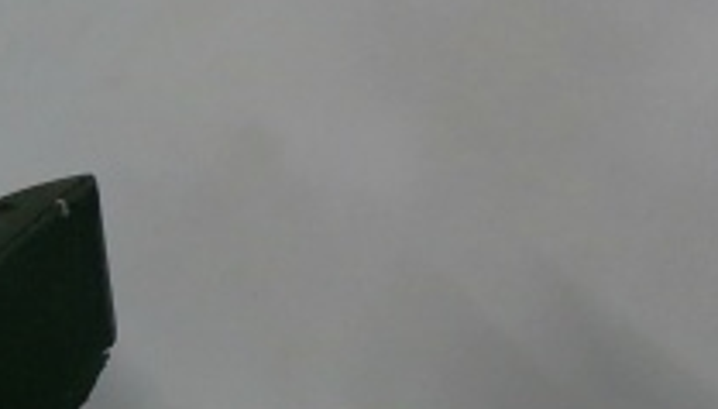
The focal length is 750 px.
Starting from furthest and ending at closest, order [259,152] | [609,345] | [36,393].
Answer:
1. [259,152]
2. [609,345]
3. [36,393]

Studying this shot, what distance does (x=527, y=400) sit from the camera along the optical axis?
0.431ft

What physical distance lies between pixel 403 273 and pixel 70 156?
73 mm

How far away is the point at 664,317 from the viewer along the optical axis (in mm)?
135

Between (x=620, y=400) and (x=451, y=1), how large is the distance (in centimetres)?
9.0

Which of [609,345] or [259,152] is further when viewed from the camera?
[259,152]

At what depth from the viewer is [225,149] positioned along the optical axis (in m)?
0.155

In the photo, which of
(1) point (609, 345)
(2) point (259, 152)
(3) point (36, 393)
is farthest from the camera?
(2) point (259, 152)

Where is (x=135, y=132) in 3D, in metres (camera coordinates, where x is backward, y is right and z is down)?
(-0.158, -0.046, -0.015)

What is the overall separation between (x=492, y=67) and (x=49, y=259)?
0.107m

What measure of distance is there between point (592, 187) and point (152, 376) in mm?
90

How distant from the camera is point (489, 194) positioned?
14.7 cm

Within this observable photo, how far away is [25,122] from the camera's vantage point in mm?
161

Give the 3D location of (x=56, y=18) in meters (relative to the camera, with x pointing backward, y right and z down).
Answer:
(-0.171, -0.068, -0.042)

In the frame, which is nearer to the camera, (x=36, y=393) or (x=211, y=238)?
(x=36, y=393)

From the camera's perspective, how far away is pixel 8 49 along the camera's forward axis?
0.168 meters

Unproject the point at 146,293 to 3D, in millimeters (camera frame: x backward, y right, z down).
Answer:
(-144, -40, 17)

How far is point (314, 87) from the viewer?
0.159 meters

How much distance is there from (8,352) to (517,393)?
88mm

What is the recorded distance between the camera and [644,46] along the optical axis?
15.7 cm

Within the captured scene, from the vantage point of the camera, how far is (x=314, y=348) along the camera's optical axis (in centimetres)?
13.8

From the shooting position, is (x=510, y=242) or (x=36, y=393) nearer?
(x=36, y=393)
